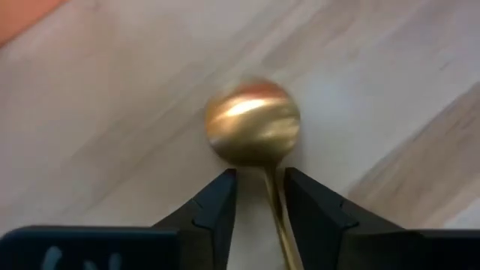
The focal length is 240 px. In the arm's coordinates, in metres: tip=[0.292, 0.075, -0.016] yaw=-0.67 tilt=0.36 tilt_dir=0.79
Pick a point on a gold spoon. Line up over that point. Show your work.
Gold spoon: pixel (255, 135)
Where the gripper would land: (264, 179)
Error right in the picture ≈ -0.006 m
Error up in the picture ≈ 0.020 m
Picture right, in the arm's axes = (cos(yaw), sin(yaw)) = (cos(-0.67), sin(-0.67)) = (0.784, -0.621)
Picture up, in the arm's axes = (-sin(yaw), cos(yaw)) = (0.621, 0.784)
Move = error right × picture right + error up × picture up = -0.006 × (0.784, -0.621) + 0.020 × (0.621, 0.784) = (0.008, 0.019) m
Goal = tip + move = (0.292, 0.075) + (0.008, 0.019) = (0.300, 0.094) m
Length of the move = √(0.008² + 0.019²) = 0.021 m
Lined up before the move (within 0.02 m)? 0.021 ≥ 0.02, so no
